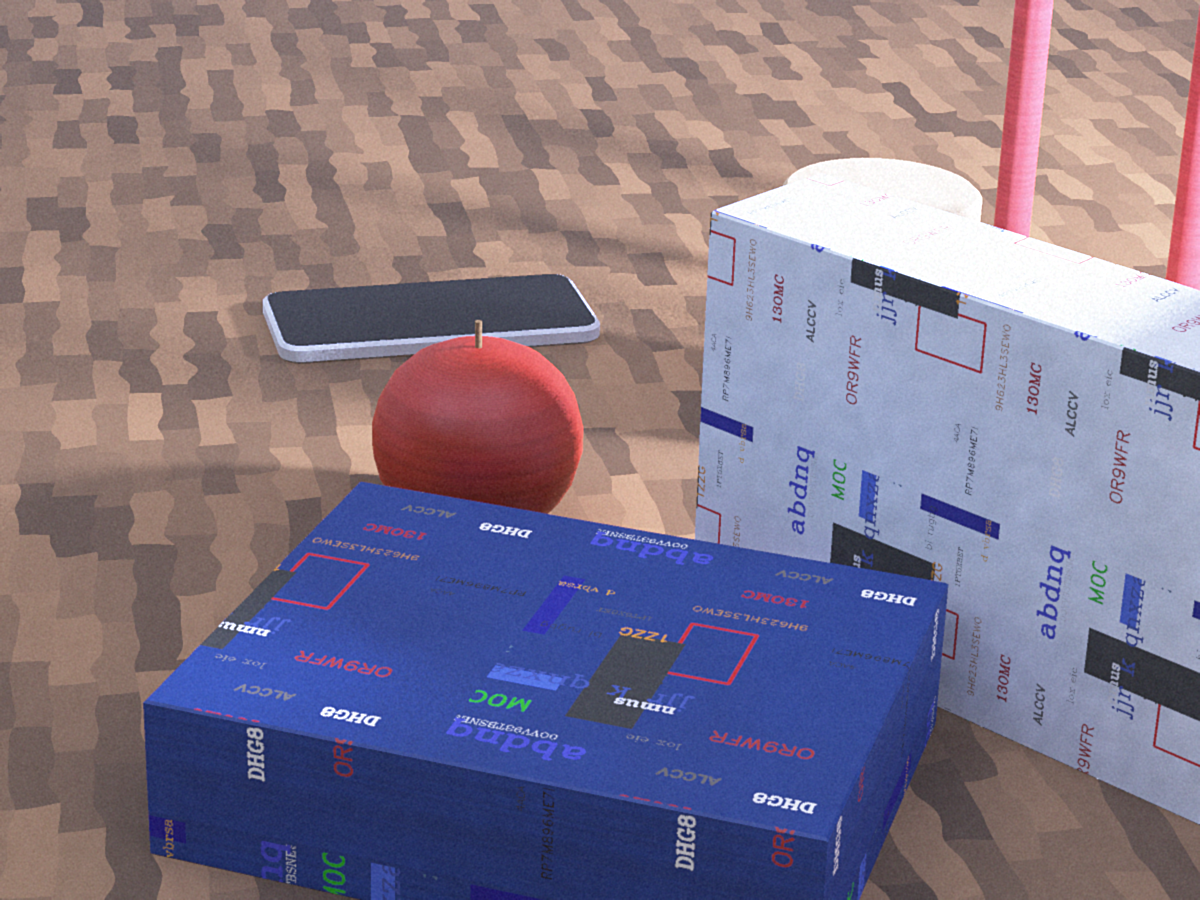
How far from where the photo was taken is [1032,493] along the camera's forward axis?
84.5cm

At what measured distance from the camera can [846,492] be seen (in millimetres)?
900

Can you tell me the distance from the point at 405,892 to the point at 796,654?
0.459ft

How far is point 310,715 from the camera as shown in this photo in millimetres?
779

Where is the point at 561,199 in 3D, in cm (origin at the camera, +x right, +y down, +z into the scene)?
(-1.9, -12.7, 135.4)

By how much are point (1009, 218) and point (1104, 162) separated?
273 mm

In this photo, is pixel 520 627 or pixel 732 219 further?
pixel 732 219

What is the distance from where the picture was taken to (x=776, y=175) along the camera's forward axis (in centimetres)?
139.7

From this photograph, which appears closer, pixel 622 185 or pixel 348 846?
pixel 348 846

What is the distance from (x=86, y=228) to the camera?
129.6 centimetres

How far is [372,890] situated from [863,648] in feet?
0.550

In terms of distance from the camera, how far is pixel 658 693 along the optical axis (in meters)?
0.796

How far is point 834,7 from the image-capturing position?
5.576 feet

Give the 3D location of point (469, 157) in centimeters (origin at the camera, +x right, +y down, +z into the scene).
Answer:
(-6.9, -15.4, 140.9)

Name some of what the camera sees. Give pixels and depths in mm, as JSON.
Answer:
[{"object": "phone", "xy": [425, 316], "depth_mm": 1183}]

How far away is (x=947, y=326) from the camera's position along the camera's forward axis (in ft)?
2.785

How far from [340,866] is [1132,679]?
0.254 meters

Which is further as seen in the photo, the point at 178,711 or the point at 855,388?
the point at 855,388
